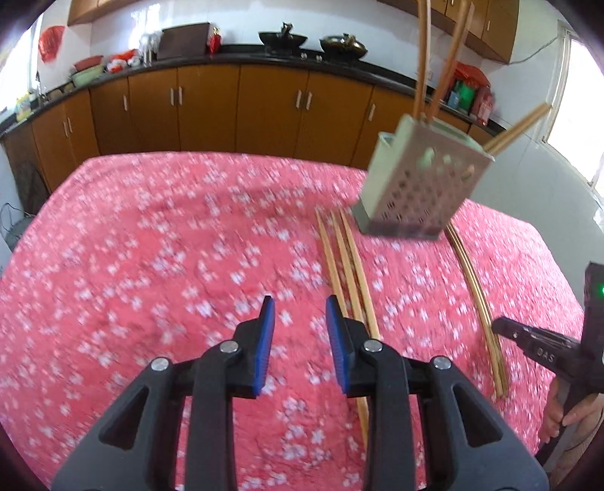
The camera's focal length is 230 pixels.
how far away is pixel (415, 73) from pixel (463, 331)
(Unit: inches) approx. 81.2 in
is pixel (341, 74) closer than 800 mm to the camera no
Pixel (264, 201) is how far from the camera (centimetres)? approx. 26.6 cm
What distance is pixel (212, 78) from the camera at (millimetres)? approx. 967 mm
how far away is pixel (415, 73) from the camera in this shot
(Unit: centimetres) approx. 133.8 cm
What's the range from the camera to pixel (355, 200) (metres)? approx. 0.302 m
